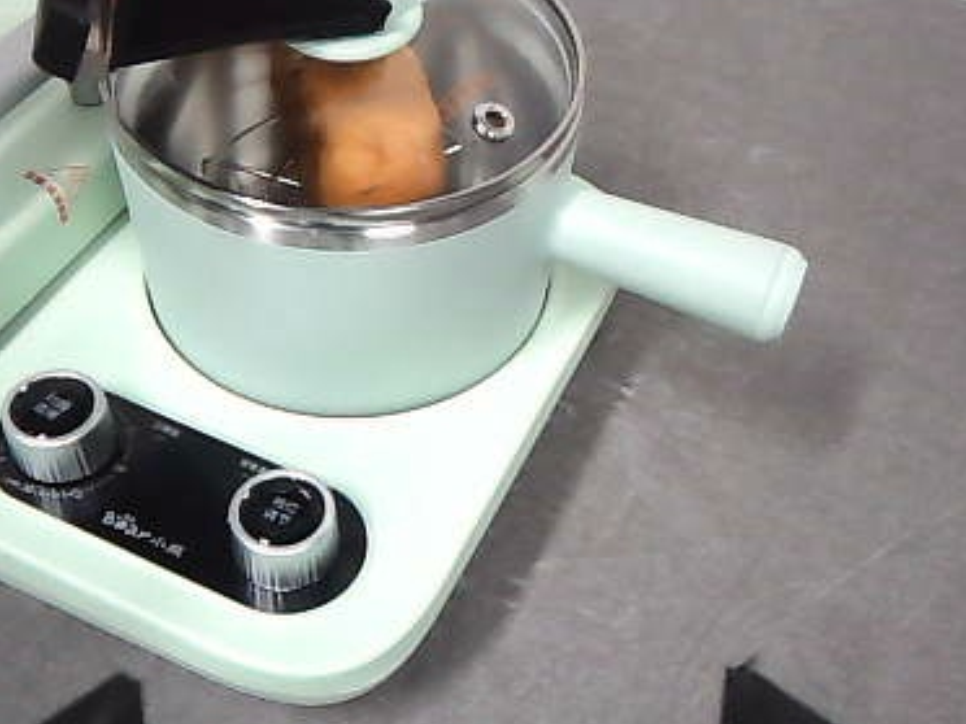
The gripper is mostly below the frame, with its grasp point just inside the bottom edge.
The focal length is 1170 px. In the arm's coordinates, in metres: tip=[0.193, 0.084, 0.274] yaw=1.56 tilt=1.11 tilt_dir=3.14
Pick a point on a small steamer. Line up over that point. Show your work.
Small steamer: at (349, 291)
Spot straight below the gripper: below the picture
Error right in the picture: about -0.027 m
Error up in the picture: about 0.210 m
Picture right, in the arm's axes = (cos(yaw), sin(yaw)) = (cos(1.56), sin(1.56)) = (0.011, 1.000)
Picture up, in the arm's axes = (-sin(yaw), cos(yaw)) = (-1.000, 0.011)
Move = error right * picture right + error up * picture up = -0.027 * (0.011, 1.000) + 0.210 * (-1.000, 0.011) = (-0.210, -0.025) m
Goal = tip + move = (0.193, 0.084) + (-0.210, -0.025) = (-0.017, 0.059) m
Length of the move = sqrt((-0.210)^2 + (-0.025)^2) = 0.211 m
Lined up already (within 0.02 m)? 0.211 >= 0.02, so no
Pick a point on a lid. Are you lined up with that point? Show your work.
Lid: at (440, 32)
Spot straight below the gripper: below the picture
Error right in the picture: about 0.001 m
Error up in the picture: about 0.312 m
Picture right, in the arm's axes = (cos(yaw), sin(yaw)) = (cos(1.56), sin(1.56)) = (0.011, 1.000)
Picture up, in the arm's axes = (-sin(yaw), cos(yaw)) = (-1.000, 0.011)
Move = error right * picture right + error up * picture up = 0.001 * (0.011, 1.000) + 0.312 * (-1.000, 0.011) = (-0.312, 0.004) m
Goal = tip + move = (0.193, 0.084) + (-0.312, 0.004) = (-0.119, 0.088) m
Length of the move = sqrt((-0.312)^2 + 0.004^2) = 0.312 m
Lined up (within 0.02 m)? 0.312 >= 0.02, so no
